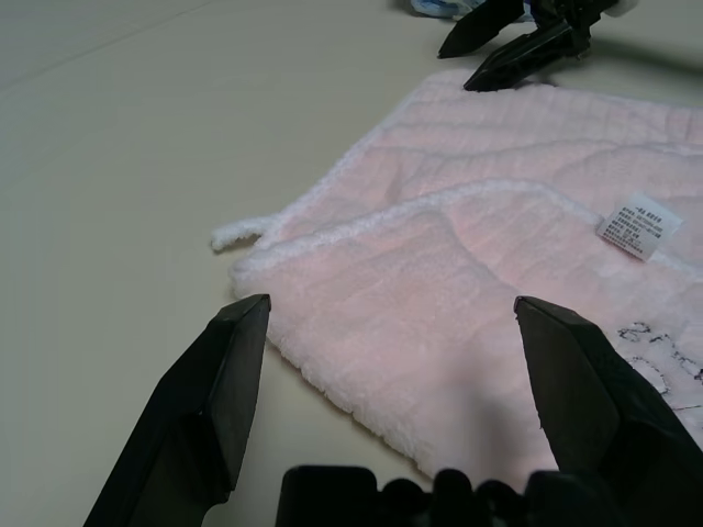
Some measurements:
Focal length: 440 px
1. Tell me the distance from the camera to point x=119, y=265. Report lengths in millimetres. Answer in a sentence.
The depth is 222 mm.
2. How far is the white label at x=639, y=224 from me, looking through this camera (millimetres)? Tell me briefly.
217 mm or so.
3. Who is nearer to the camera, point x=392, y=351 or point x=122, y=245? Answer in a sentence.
Point x=392, y=351 is in front.
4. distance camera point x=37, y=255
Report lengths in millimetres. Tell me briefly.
Around 227 mm.
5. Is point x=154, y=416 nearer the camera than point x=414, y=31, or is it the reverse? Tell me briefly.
Going with point x=154, y=416.
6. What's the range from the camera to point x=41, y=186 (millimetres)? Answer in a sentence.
It's about 265 mm away.
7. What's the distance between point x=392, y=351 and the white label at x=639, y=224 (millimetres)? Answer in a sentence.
It comes to 146 mm.
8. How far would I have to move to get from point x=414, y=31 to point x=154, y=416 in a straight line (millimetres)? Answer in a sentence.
They're about 442 mm apart.
